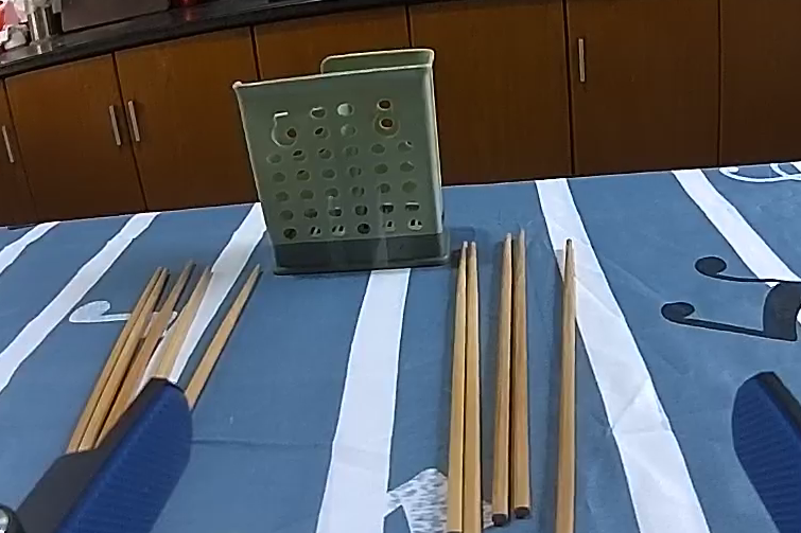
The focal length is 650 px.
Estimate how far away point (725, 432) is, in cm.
27.0
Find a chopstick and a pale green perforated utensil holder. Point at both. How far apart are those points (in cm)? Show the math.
Chopstick: at (564, 394), depth ≈ 30.5 cm
Pale green perforated utensil holder: at (341, 146), depth ≈ 42.0 cm
Gap across the image ≈ 18.3 cm
Depth gap = 42.0 − 30.5 = 11.5 cm
Distance = √(gap across the image² + depth gap²) = √(18.3² + 11.5²) = 21.6 cm
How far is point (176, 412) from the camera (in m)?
0.105
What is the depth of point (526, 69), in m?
1.544
